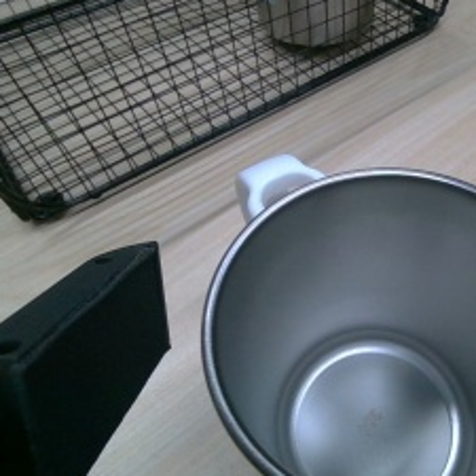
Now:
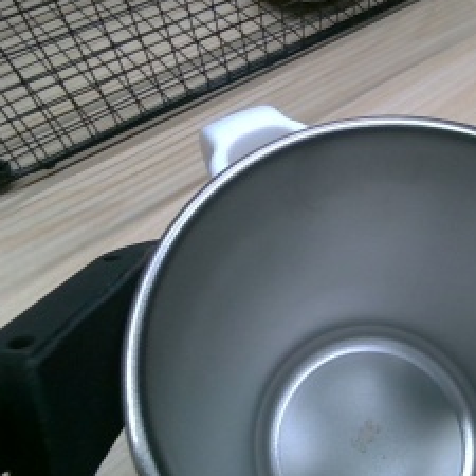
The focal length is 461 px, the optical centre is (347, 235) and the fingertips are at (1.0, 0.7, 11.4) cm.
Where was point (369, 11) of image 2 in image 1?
[371, 53]
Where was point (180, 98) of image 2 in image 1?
[207, 135]
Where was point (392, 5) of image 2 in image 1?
[391, 46]
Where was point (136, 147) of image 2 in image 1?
[169, 178]
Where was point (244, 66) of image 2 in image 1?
[262, 105]
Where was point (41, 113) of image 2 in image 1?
[88, 149]
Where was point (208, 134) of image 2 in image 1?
[243, 178]
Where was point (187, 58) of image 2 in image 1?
[212, 100]
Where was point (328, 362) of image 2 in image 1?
[340, 361]
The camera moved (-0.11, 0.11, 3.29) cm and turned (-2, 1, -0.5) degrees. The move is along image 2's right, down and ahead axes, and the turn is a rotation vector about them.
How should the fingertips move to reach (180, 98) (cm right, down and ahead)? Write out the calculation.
In image 1: (207, 135)
Lens distortion: small
With the camera's turn undone = (207, 135) rotated by (2, -1, 0.5) degrees = (198, 116)
Shift in x = 198 - 180 = 18 px
Pixels from centre = 198 - 347 = -149 px
Depth = (focal length × move right - pixels from centre × move ahead) / shift = (461 × (-0.11) - (-149) × 3.29) / 18 = (-50.71 - (-490.21)) / 18 = 439.5 / 18 = 24.4 cm
Right of the camera = (x - centre x) × depth / focal length = (180 - 347) × 24.4 / 461 = -8.8 cm
Down from the camera = (y - centre y) × depth / focal length = (98 - 235) × 24.4 / 461 = -7.3 cm
Offset = (right, down, depth) - fingertips = (-8.8, -7.3, 24.4) - (1.0, 0.7, 11.4) = (-9.8, -8.0, 13.0) cm
Between the fingers? no
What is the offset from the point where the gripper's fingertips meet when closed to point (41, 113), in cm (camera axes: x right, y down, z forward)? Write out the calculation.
In image 1: (88, 149)
Lens distortion: small
With the camera's turn undone = (88, 149) rotated by (2, -1, 0.5) degrees = (76, 129)
Shift in x = 76 - 41 = 35 px
Pixels from centre = 76 - 347 = -271 px
Depth = (focal length × move right - pixels from centre × move ahead) / shift = (461 × (-0.11) - (-271) × 3.29) / 35 = (-50.71 - (-891.59)) / 35 = 840.88 / 35 = 24.0 cm
Right of the camera ≈ -16.1 cm
Down from the camera ≈ -6.4 cm
Offset = (right, down, depth) - fingertips = (-16.1, -6.4, 24.0) - (1.0, 0.7, 11.4) = (-17.1, -7.1, 12.6) cm
Between the fingers? no
